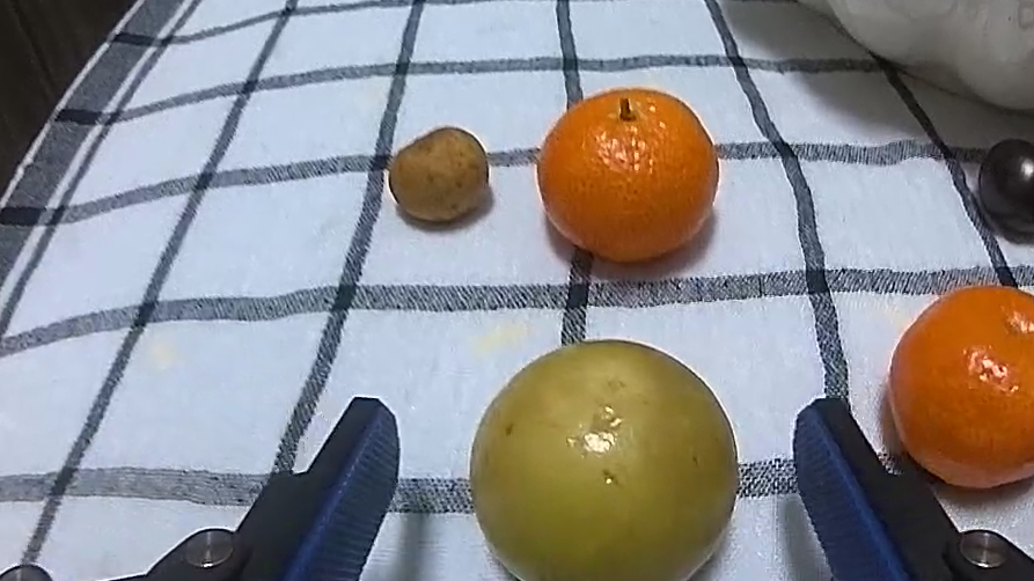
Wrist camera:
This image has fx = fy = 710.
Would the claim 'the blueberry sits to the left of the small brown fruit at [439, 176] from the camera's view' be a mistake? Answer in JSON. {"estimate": "yes"}
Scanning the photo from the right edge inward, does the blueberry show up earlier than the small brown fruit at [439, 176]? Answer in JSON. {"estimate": "yes"}
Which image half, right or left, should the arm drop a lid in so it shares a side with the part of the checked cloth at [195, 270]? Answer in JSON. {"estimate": "left"}
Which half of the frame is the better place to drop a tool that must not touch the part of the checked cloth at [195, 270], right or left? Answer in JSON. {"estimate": "right"}
